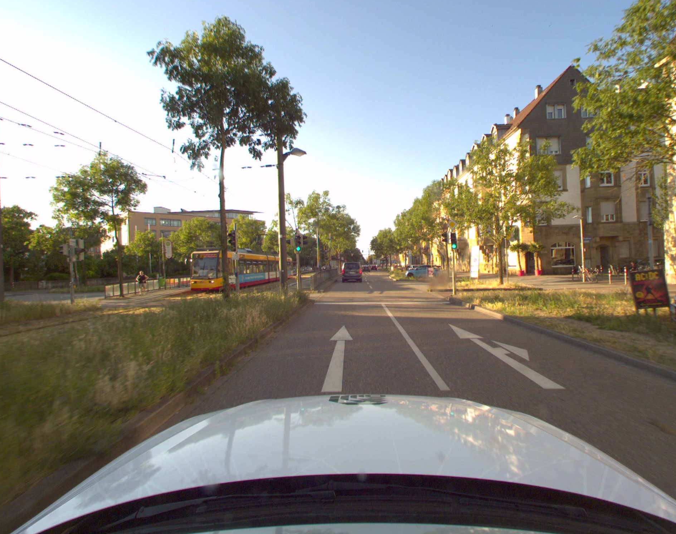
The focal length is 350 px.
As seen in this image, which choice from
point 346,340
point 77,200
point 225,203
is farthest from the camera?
point 77,200

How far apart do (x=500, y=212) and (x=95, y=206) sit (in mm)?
22319

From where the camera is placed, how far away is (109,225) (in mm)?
20565

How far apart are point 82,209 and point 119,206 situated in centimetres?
179

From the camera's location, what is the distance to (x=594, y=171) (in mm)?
10064

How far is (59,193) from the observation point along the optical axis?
1977 cm

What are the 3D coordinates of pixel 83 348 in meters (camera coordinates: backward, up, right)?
(-5.50, -1.23, -3.87)

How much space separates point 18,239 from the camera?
38055 millimetres

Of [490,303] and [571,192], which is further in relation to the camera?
[571,192]

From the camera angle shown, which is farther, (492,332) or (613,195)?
(613,195)

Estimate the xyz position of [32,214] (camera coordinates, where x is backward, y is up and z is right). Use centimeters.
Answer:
(-4028, 575, -3401)

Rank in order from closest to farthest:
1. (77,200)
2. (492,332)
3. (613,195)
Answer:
1. (492,332)
2. (77,200)
3. (613,195)

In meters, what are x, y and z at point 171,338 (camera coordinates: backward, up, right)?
(-6.37, -1.27, -2.96)

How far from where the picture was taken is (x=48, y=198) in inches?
778

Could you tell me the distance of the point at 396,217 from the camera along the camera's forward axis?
46.0 metres

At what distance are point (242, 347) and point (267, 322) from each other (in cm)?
227

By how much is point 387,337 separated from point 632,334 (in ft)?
15.7

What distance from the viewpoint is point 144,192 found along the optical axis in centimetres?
2164

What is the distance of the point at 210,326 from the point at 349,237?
52.5 meters

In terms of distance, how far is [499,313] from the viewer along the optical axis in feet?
32.2

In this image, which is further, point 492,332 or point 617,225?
point 617,225

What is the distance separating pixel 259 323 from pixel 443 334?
4.14 metres

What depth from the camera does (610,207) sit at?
32828 millimetres
